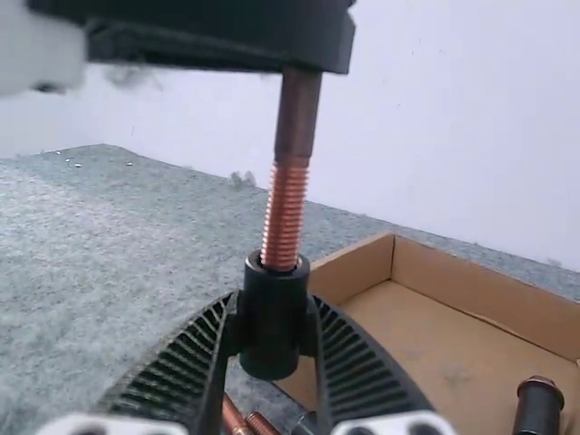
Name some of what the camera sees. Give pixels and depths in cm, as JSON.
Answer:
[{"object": "sleeve", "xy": [270, 309], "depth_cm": 11.0}]

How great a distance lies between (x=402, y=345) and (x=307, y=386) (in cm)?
8.1

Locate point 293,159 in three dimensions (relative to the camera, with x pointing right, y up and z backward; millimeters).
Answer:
(-1, 15, -100)

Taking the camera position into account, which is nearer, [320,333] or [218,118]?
[320,333]

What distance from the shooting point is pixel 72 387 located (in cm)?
20.7

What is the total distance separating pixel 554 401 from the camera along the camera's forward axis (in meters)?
0.193

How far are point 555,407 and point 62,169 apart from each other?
22.38 inches

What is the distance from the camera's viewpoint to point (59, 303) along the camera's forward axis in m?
0.270

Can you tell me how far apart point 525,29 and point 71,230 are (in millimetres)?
436

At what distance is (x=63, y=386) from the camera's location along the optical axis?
0.207 meters

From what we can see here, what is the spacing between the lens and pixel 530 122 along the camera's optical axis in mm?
363

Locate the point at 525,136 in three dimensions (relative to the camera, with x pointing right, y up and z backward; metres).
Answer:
(0.203, 0.073, -0.368)

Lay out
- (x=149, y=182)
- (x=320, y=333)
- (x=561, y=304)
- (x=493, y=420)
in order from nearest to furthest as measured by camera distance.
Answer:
1. (x=320, y=333)
2. (x=493, y=420)
3. (x=561, y=304)
4. (x=149, y=182)

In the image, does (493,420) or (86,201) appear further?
(86,201)

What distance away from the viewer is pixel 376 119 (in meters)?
0.434

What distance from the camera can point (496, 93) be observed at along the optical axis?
373 millimetres

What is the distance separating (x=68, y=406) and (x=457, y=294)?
24.4 centimetres

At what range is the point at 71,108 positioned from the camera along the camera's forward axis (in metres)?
0.688
